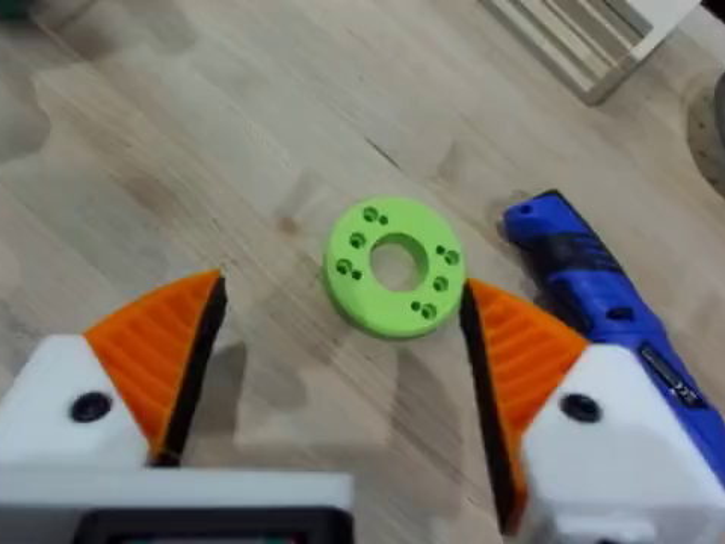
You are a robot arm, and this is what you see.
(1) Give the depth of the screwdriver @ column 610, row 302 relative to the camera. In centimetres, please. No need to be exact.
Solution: 34 centimetres
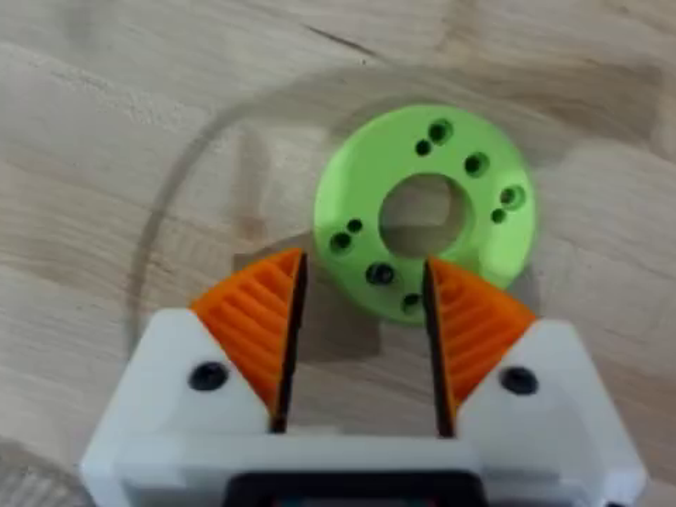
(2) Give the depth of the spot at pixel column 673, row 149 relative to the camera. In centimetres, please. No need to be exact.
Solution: 21 centimetres
